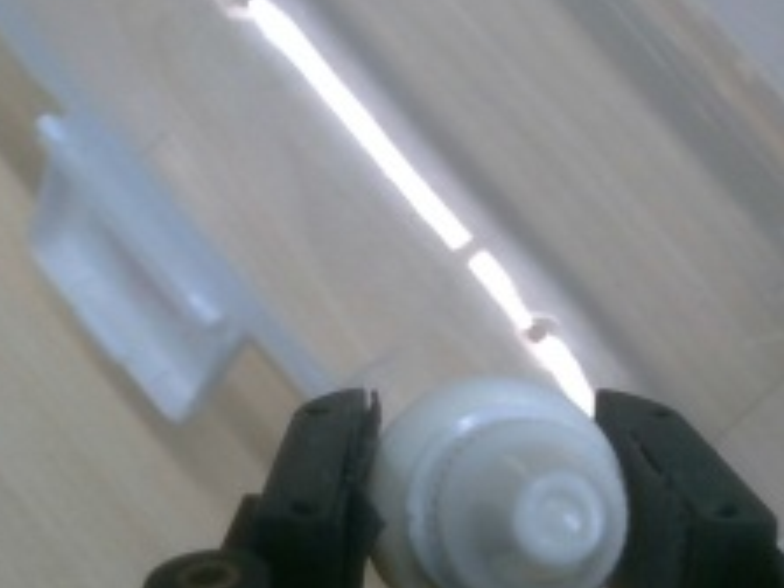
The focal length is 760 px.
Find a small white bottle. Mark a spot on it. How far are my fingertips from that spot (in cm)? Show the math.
Where the fingertips would meet: pixel (468, 443), depth ≈ 11.2 cm
Small white bottle: pixel (495, 484), depth ≈ 8.0 cm
Ahead = object depth − fingertip depth = 8.0 − 11.2 = -3.2 cm
Right of the fingertips ≈ 0.0 cm
Down from the fingertips ≈ 0.3 cm
Total distance = √(ahead² + right² + down²) = √((-3.2)² + 0.0² + 0.3²) = 3.2 cm
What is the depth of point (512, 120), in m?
0.279
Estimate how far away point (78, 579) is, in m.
0.260
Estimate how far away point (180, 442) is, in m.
0.265
